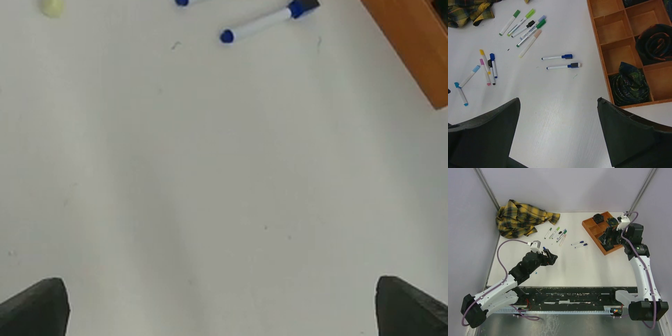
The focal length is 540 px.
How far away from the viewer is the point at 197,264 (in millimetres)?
330

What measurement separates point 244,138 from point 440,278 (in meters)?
0.21

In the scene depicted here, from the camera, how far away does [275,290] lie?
35.5 centimetres

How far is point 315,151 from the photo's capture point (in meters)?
0.41

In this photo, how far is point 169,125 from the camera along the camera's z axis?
0.35 metres

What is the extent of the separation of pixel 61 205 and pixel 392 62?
1.101 feet

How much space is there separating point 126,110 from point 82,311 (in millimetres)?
125

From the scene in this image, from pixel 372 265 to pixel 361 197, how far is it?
54 millimetres

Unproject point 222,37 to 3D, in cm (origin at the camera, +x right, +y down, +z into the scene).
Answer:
(-0.1, -9.1, 39.4)

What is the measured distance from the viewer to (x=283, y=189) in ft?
1.26

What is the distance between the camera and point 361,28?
0.49 m

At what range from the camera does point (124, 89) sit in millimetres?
341

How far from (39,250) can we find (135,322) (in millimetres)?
66

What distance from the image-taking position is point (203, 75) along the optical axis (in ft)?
1.24

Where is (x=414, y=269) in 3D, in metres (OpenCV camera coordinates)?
(0.155, 0.083, 0.433)

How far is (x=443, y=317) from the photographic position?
108mm

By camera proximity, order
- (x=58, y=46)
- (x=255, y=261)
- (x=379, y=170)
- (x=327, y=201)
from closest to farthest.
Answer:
(x=58, y=46)
(x=255, y=261)
(x=327, y=201)
(x=379, y=170)

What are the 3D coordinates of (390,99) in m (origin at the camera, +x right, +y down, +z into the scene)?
(0.146, -0.059, 0.480)

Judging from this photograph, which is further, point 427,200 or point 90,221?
point 427,200

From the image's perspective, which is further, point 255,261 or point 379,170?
point 379,170

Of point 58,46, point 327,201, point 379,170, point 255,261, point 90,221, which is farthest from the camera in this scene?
point 379,170

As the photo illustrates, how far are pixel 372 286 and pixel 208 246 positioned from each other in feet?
0.47
